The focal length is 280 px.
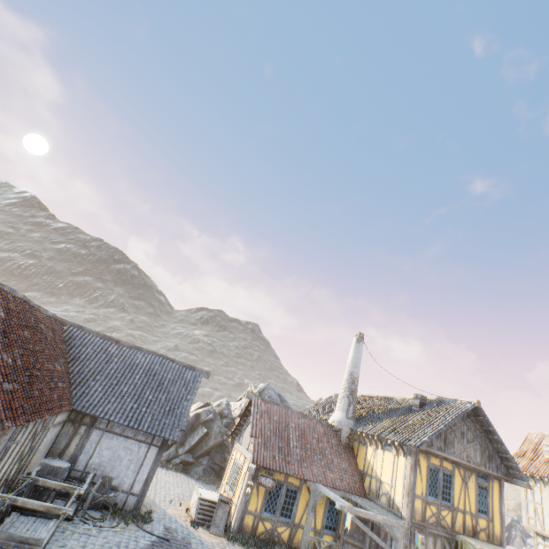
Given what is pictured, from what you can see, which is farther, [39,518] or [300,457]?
[300,457]

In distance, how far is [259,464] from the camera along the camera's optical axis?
13.3 metres

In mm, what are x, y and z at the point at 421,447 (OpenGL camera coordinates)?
(6527, -7753, -12467)

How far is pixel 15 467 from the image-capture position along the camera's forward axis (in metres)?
8.55

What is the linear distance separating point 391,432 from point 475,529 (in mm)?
5117

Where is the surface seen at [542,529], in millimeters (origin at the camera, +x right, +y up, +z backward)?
(16166, -15424, -16778)

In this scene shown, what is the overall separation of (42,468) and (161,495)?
6.57 meters

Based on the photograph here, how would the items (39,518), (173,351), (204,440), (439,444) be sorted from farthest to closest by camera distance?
1. (173,351)
2. (204,440)
3. (439,444)
4. (39,518)

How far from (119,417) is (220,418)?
42.1ft

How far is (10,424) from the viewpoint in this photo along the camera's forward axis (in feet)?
21.8

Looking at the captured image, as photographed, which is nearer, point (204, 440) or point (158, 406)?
point (158, 406)

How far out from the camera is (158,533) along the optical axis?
10.7 meters

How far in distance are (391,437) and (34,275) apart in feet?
318

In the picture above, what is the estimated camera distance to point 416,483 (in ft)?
41.9

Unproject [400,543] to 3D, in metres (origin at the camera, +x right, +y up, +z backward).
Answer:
(5.29, -11.31, -11.71)

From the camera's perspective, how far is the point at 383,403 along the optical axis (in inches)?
748

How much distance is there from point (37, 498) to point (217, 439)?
12.7m

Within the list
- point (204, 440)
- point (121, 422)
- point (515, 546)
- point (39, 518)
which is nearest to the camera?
point (39, 518)

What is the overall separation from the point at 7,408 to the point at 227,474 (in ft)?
42.7

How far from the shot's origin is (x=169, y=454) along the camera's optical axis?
20.2 metres

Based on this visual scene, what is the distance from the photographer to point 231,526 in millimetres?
12631

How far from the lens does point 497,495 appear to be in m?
14.0
